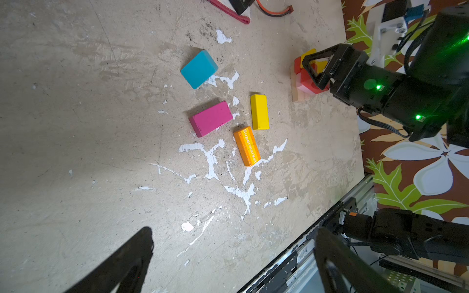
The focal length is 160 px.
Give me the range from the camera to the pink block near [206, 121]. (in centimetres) 22.8 centimetres.
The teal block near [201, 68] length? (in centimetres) 4.5 centimetres.
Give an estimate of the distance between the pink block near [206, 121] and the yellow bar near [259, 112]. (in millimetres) My estimate is 107 millimetres.
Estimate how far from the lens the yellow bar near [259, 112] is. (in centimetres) 29.0 centimetres from the camera.
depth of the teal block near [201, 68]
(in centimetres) Approximately 22.4 centimetres.
